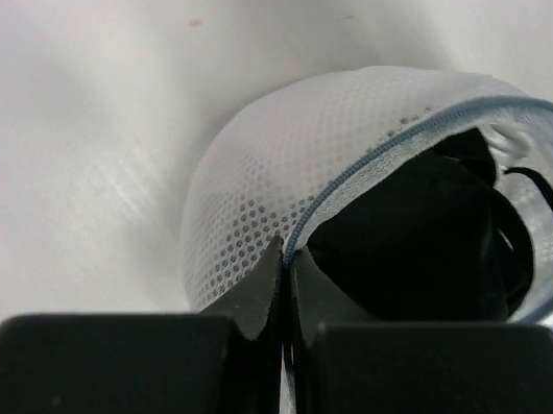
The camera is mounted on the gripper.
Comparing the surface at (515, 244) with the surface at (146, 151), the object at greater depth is the surface at (146, 151).
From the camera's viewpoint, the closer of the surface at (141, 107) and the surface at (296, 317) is the surface at (296, 317).
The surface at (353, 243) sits 18 cm from the camera.
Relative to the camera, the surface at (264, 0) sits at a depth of 21 cm.
